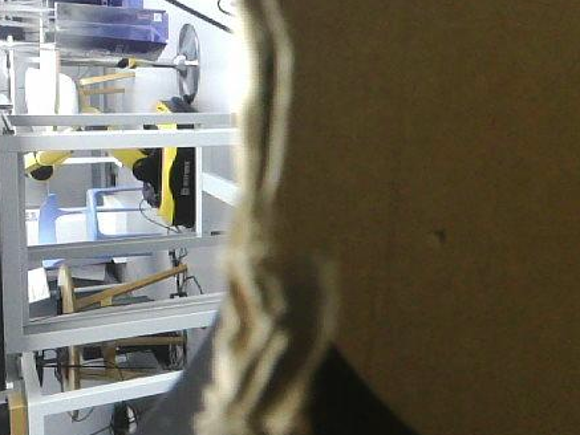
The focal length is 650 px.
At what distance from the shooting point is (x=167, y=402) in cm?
8.3

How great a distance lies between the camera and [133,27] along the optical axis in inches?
98.32

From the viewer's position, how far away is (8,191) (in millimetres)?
2017

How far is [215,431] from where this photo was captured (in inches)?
3.00

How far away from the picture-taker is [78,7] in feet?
7.929

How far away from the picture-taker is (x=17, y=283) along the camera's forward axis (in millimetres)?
2149

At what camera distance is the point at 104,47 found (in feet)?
8.276

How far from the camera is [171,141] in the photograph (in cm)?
201.4

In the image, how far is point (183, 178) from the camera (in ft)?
11.786
